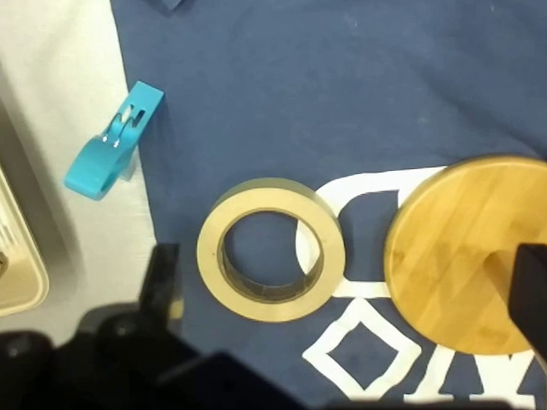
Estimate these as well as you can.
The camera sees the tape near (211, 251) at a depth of 47.5 centimeters.
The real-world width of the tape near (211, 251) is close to 11.3 centimeters.
